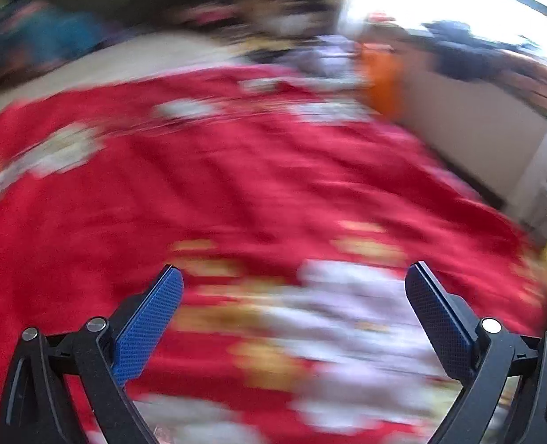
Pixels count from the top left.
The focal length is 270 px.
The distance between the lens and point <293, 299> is 8.3 in.
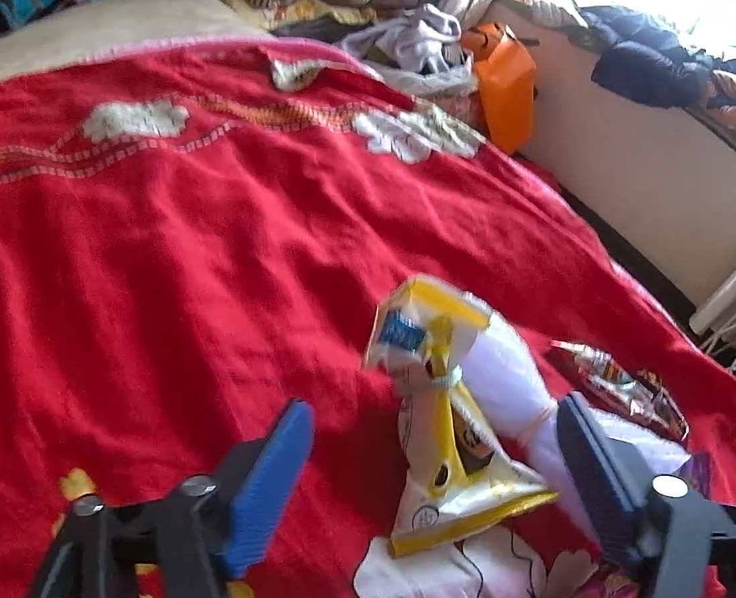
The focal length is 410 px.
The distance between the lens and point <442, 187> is 12.6 in.
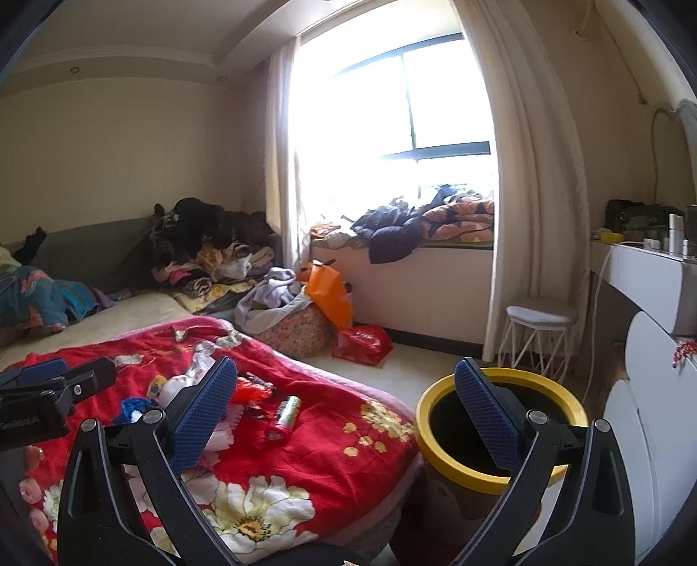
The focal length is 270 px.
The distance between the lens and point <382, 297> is 69.7 in.
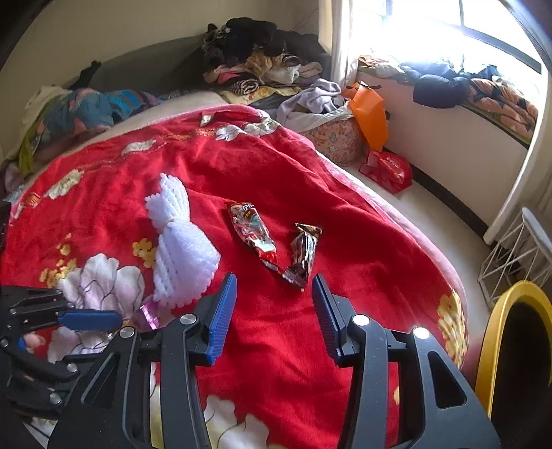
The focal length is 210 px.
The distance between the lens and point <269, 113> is 55.4 in.
